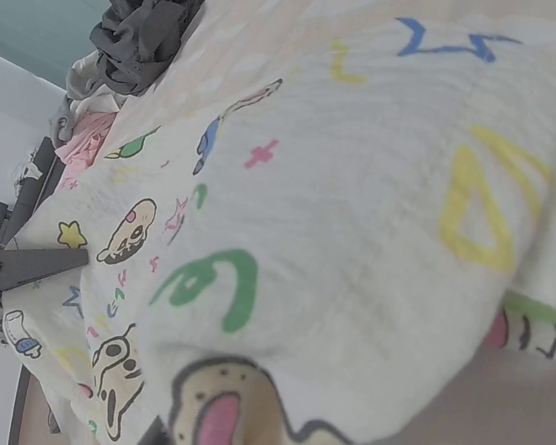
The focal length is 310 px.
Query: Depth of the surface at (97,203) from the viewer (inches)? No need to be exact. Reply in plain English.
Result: Looking through the camera, the surface at (97,203) is about 9in away.
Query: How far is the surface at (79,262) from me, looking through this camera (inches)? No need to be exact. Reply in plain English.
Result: The estimated depth of the surface at (79,262) from the camera is 8in.
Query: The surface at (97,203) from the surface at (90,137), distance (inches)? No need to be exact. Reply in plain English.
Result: Measured in 3D, the distance from the surface at (97,203) to the surface at (90,137) is 17in.
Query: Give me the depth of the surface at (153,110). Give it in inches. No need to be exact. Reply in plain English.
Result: From the viewpoint of this photo, the surface at (153,110) is 15in away.
